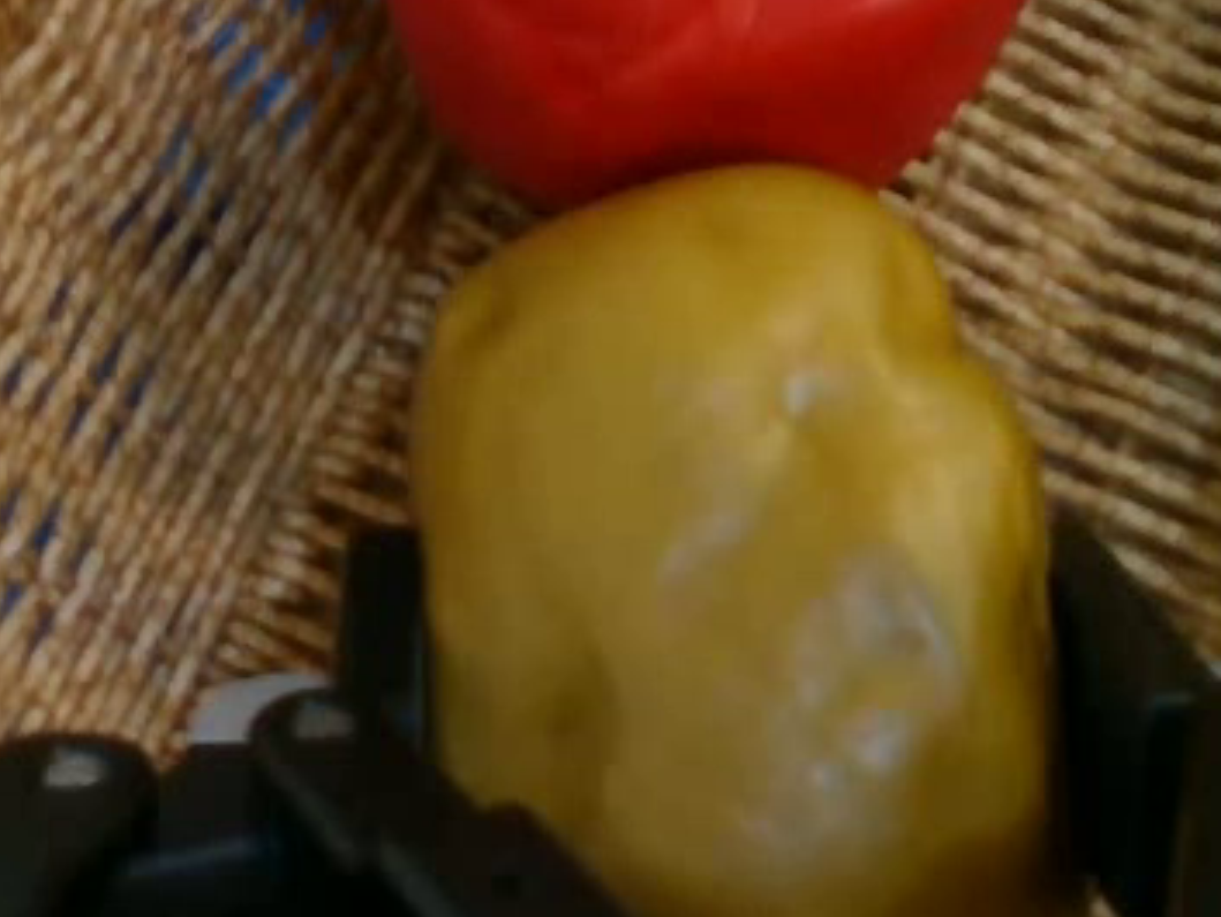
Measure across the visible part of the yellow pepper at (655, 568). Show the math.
Actual span ~ 4.6 cm
Opposite edges: (430, 580), (1041, 548)
Apparent span = sqrt((1041 - 430)**2 + (580 - 548)**2) = 612 px
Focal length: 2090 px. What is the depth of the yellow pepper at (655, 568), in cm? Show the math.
Distance from the camera = focal length * actual span / apparent span = 2090 * 4.6 / 612 = 15.7 cm
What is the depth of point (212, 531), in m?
0.237
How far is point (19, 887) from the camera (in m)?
0.119
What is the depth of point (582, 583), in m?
0.156
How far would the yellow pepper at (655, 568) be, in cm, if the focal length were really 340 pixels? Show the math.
Distance from the camera = focal length * actual span / apparent span = 340 * 4.6 / 612 = 2.6 cm
